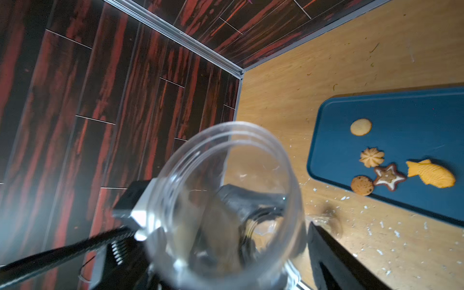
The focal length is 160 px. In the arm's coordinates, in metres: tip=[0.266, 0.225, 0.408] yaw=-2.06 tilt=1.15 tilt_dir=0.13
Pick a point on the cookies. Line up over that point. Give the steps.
Cookies: pixel (388, 177)
Spot straight below the gripper: (397, 220)
Offset right in the image ≈ 0.011 m (measured parallel to the ground, though from here the point appears left of the landing spot)
Offset up in the image ≈ 0.076 m
Image right, in the arm's axes = (cos(yaw), sin(yaw)) = (cos(-2.06), sin(-2.06)) = (-0.470, -0.883)
Image up, in the arm's axes = (-sin(yaw), cos(yaw)) = (0.883, -0.470)
Move = offset right × image right + offset up × image up = 0.011 × (-0.470, -0.883) + 0.076 × (0.883, -0.470) = (0.062, -0.045) m
Target = tip + move = (0.266, 0.225) + (0.062, -0.045) = (0.328, 0.180) m
Distance to move = √(0.062² + (-0.045)²) = 0.077 m
Lined up to begin with (within 0.02 m)? 0.077 ≥ 0.02, so no
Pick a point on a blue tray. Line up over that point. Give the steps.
Blue tray: pixel (414, 107)
Spot straight below the gripper: (397, 220)
Offset right in the image ≈ 0.081 m
Offset up in the image ≈ 0.198 m
Image right, in the arm's axes = (cos(yaw), sin(yaw)) = (cos(-2.06), sin(-2.06)) = (-0.470, -0.883)
Image up, in the arm's axes = (-sin(yaw), cos(yaw)) = (0.883, -0.470)
Move = offset right × image right + offset up × image up = 0.081 × (-0.470, -0.883) + 0.198 × (0.883, -0.470) = (0.137, -0.165) m
Target = tip + move = (0.266, 0.225) + (0.137, -0.165) = (0.403, 0.060) m
Distance to move = √(0.137² + (-0.165)²) = 0.214 m
Lined up to begin with (within 0.02 m)? 0.214 ≥ 0.02, so no
